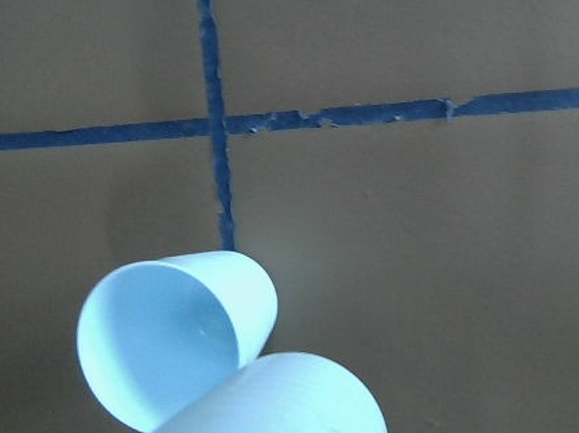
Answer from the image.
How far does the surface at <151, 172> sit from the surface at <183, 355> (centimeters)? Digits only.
10.4
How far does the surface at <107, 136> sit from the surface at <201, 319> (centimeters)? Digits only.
11.7
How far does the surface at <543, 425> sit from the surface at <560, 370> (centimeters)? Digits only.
3.1
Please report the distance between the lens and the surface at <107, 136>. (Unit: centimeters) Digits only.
36.1
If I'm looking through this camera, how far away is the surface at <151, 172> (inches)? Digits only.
14.0
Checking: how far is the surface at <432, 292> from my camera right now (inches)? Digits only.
12.6
